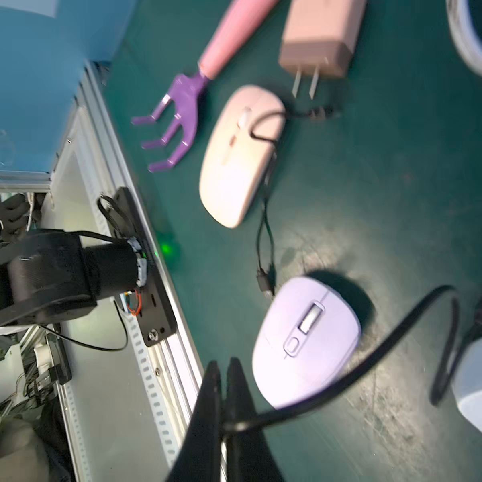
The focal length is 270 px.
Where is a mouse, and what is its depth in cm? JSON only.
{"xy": [307, 338], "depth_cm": 18.2}
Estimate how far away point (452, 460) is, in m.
0.157
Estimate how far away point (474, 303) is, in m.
0.146
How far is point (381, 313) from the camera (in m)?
0.177
